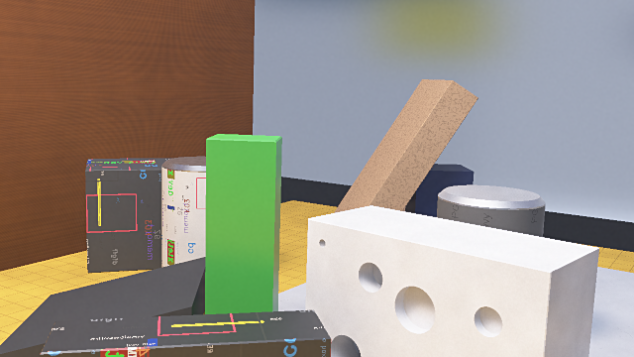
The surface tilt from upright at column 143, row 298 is 75°.
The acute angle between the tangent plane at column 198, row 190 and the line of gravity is 0°.
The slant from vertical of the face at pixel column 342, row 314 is 0°.
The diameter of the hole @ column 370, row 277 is 1.8 centimeters.
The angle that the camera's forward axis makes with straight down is 81°.
